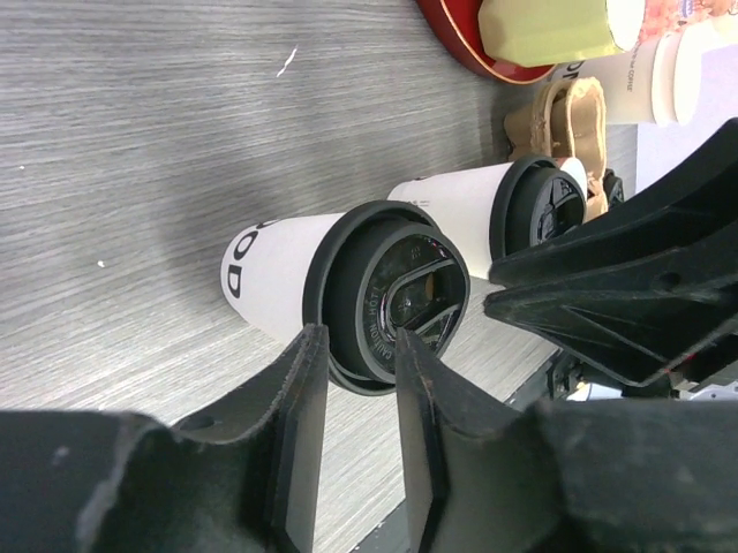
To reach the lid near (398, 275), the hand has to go right.
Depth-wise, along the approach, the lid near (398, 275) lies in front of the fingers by 0.041 metres.
